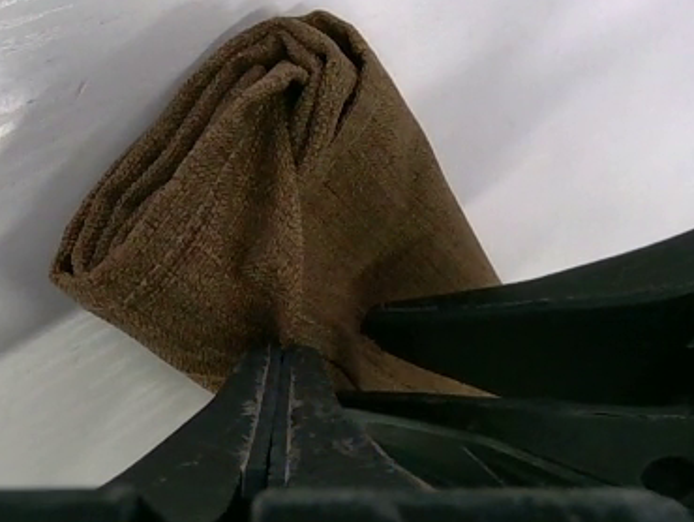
<question>Tell me how far into the scene the spot at pixel x=430, y=239 sits, measured from the camera.</question>
<answer>Around 19.0 cm.</answer>
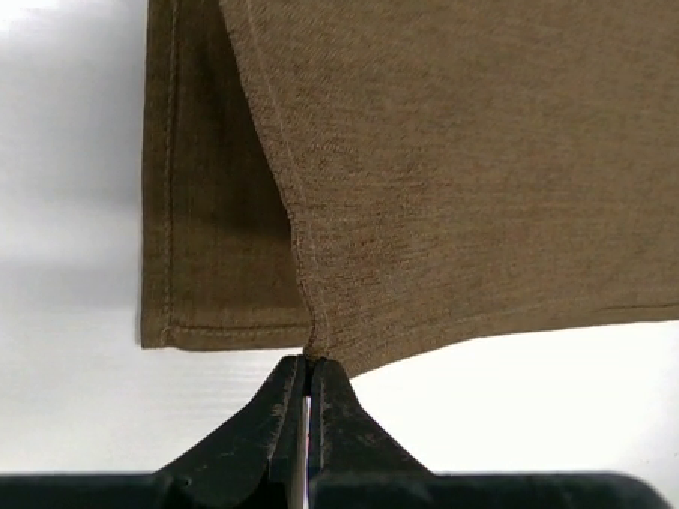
<question>Tell me how far into the scene the spot at pixel x=182, y=167 sits, measured from the camera.</question>
<answer>Around 19.8 cm.</answer>
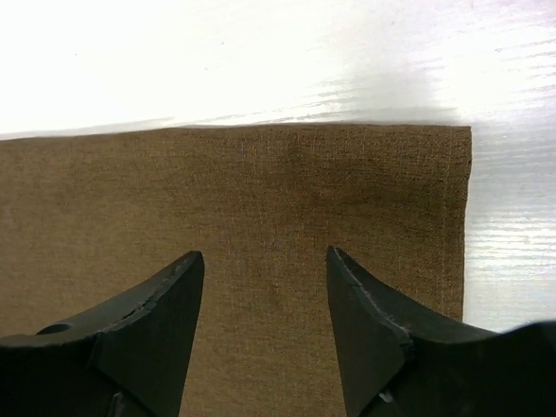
<question>Tell me how far into the scene the spot at pixel x=481, y=1 sits, measured from the camera.</question>
<answer>Around 15.9 cm.</answer>
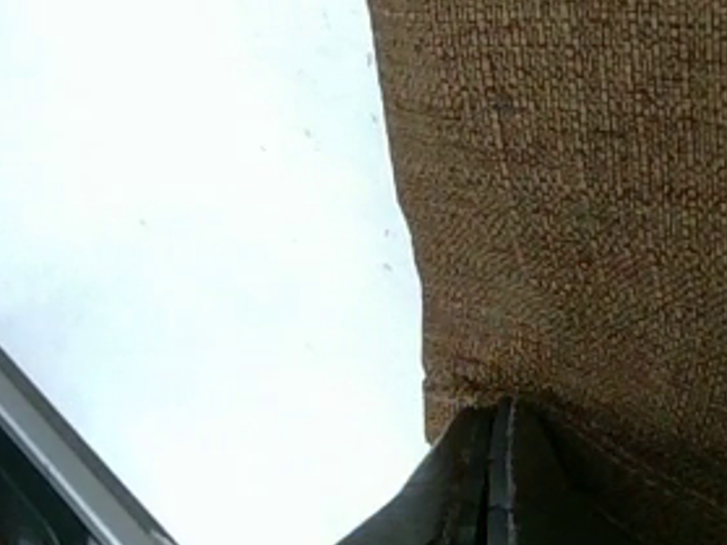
<question>Tell me how far into the scene the spot at pixel x=631, y=100 sits, measured from the camera.</question>
<answer>Around 10.7 cm.</answer>
